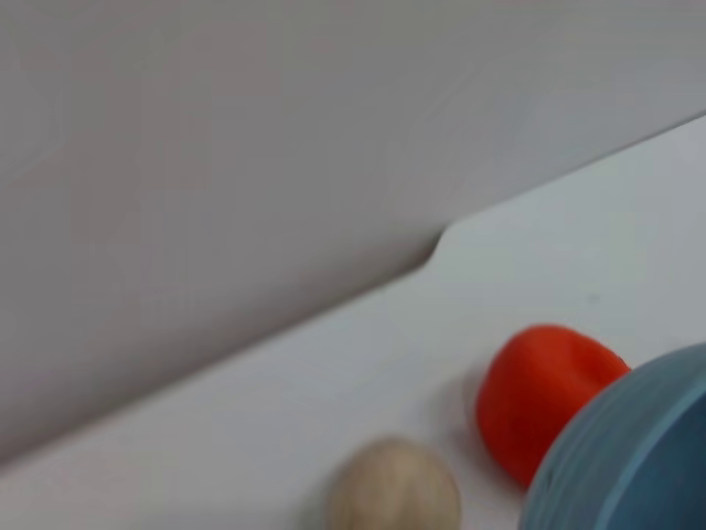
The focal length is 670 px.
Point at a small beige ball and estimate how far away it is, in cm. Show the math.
Pixel: (395, 493)
Edge pixels: (330, 483), (457, 483)
Size in the image = 457 - 330 = 127 px
Actual size ≈ 5.6 cm
Distance = focal length * actual size / size in the image = 670 * 5.6 / 127 = 29.5 cm
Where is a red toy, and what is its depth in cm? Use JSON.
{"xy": [543, 398], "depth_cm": 31.4}
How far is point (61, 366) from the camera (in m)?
0.341
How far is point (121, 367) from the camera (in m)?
0.369
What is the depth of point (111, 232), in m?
0.302
